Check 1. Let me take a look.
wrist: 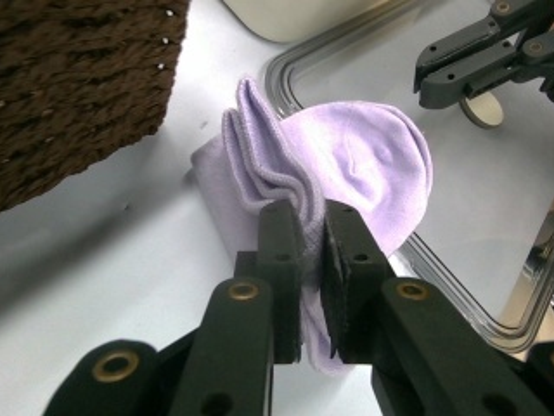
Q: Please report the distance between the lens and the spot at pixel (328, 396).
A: 14.9 centimeters.
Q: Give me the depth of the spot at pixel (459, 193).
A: 22.8 centimeters.
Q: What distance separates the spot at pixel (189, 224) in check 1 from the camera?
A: 15.3 centimeters.
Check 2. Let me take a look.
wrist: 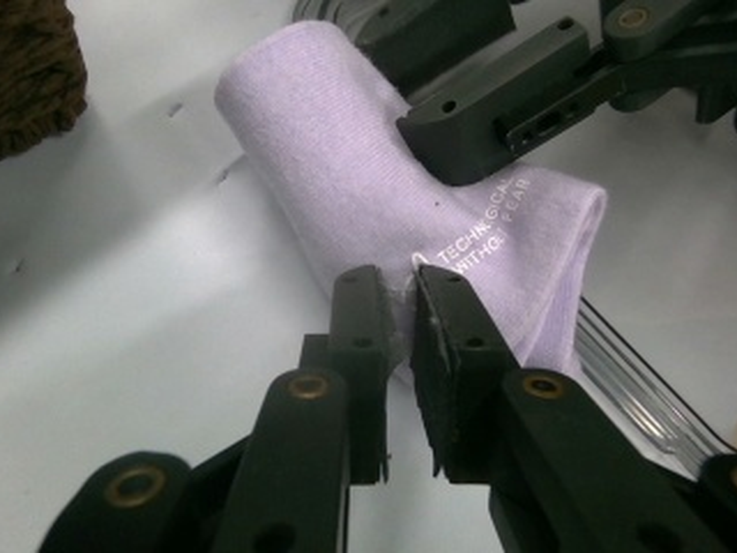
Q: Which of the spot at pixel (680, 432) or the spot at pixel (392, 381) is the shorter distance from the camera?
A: The spot at pixel (392, 381).
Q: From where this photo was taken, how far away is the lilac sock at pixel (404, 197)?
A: 10.6 centimeters.
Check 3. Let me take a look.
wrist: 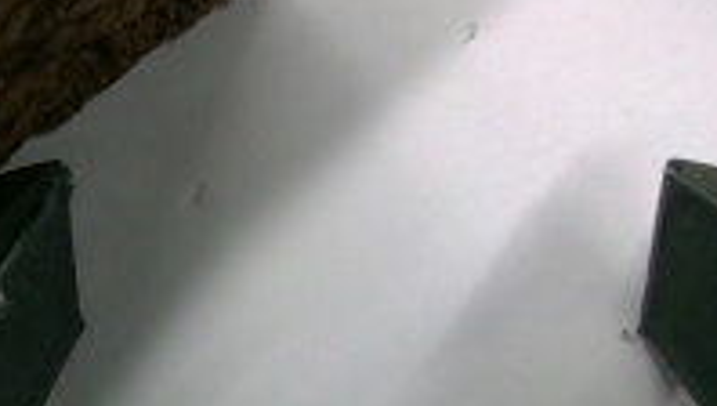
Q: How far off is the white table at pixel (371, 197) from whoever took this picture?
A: 11.0 centimeters.
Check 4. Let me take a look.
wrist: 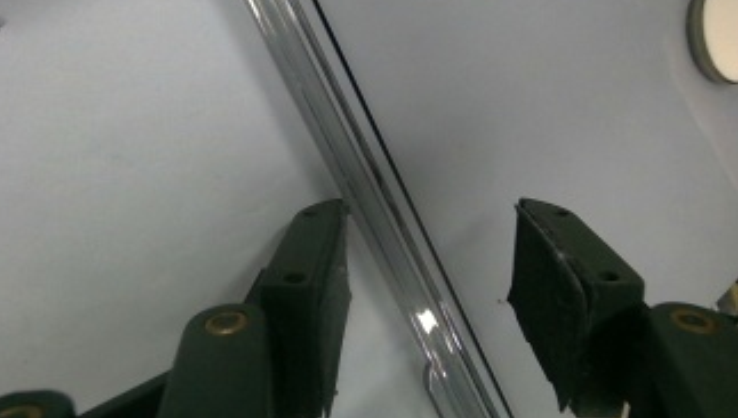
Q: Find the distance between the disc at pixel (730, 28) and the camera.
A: 16.0 centimeters.
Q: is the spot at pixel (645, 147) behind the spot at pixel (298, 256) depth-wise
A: Yes.
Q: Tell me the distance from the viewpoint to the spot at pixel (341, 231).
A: 8.4 centimeters.
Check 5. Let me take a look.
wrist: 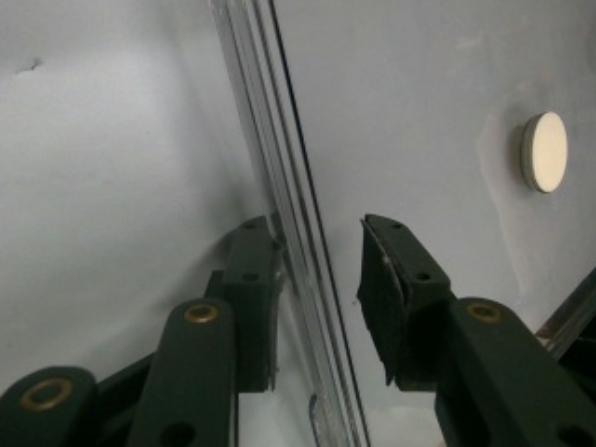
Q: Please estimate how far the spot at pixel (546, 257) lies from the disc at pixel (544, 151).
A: 5.5 centimeters.
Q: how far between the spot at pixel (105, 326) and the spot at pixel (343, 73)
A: 8.4 centimeters.
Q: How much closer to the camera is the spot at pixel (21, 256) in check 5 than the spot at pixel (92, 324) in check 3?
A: 2.4 centimeters.
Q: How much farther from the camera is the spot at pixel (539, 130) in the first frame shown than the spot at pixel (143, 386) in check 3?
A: 20.1 centimeters.
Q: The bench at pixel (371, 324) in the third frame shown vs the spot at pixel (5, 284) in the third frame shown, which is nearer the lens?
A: The spot at pixel (5, 284) in the third frame shown.
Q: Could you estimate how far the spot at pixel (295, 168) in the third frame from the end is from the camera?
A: 11.1 centimeters.
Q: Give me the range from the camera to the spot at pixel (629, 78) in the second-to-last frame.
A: 14.6 centimeters.
